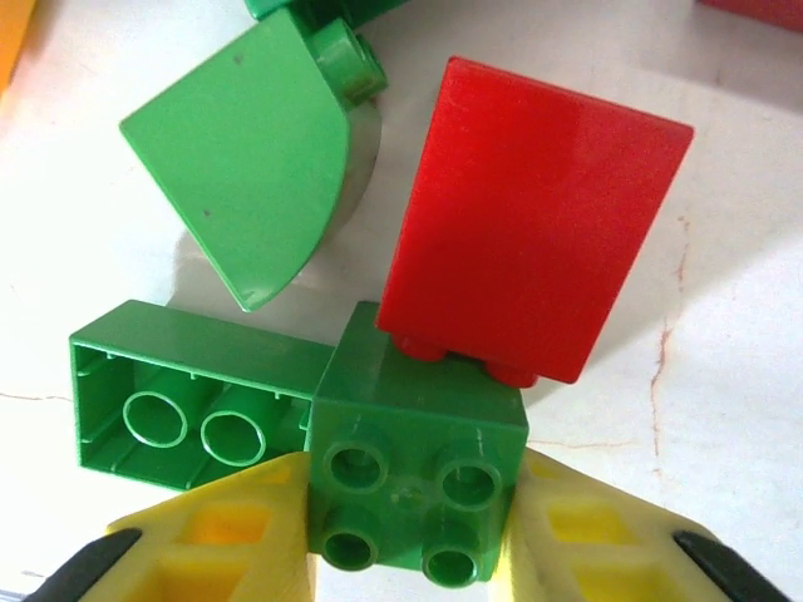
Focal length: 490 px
check: width of the red lego @ [542, 181] < 2 centimeters? (Y/N) N
What's the distance from my viewpoint to the red lego @ [542, 181]? Answer in a sentence. It's roughly 6.3 centimeters from the lens.
How far does the green studded plastic brick @ [188, 398] lie from the point of view of this shot? Tell me briefly. Close to 9.7 centimeters.
Please determine how far apart the red lego @ [542, 181] and the green studded plastic brick @ [188, 398] are. Answer in a sentence. I get 7.7 centimeters.
